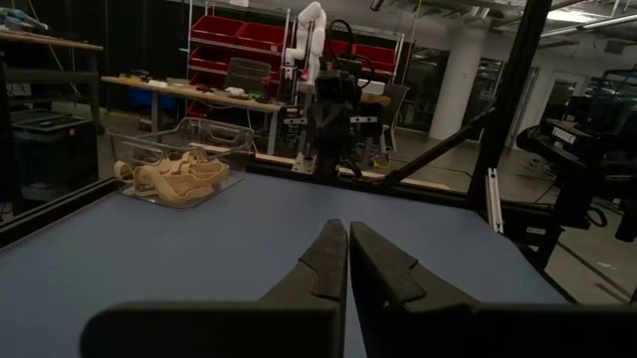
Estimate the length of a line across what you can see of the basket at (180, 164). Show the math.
Actual size ≈ 27.2 cm
Opposite edges: (115, 173), (249, 153)
Apparent size = √((249 - 115)² + (173 - 153)²) = 135 px
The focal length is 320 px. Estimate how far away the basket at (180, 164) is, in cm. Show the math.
Depth = focal length · actual size / apparent size = 320 · 27.2 / 135 = 64.5 cm
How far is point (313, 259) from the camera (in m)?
0.076
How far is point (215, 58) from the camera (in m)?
3.551
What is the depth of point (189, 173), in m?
0.588
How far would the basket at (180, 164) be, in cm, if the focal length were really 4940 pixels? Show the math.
Depth = focal length · actual size / apparent size = 4940 · 27.2 / 135 = 995.3 cm
